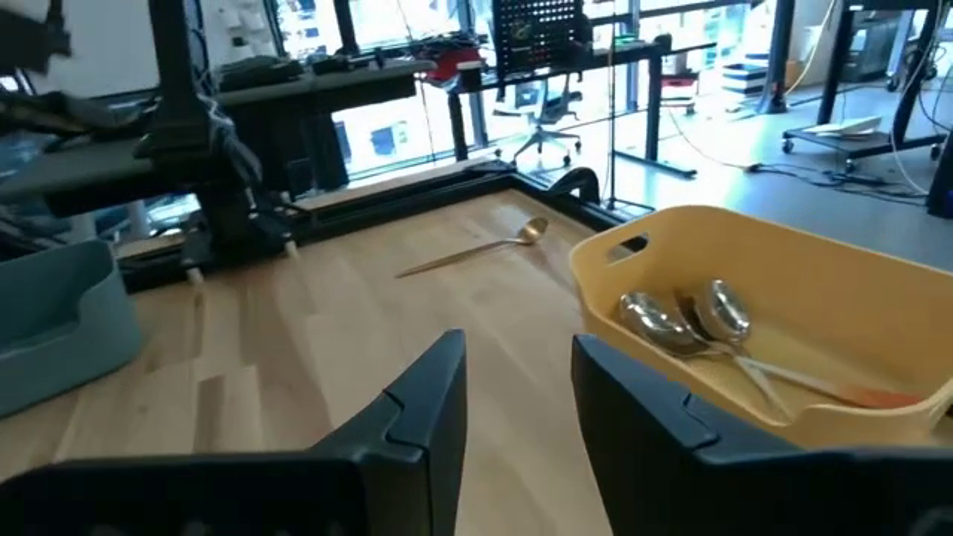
How far to the side of the end effector does the yellow tray near (x=834, y=276) lie? Use a full sentence.

The TCP must translate sideways to align with the yellow tray near (x=834, y=276), by 21.3 cm to the right.

Approach-axis distance from fingertips to the yellow tray near (x=834, y=276), please. Use a full sentence.

Depth-wise, along the approach, the yellow tray near (x=834, y=276) lies in front of the fingers by 19.0 cm.

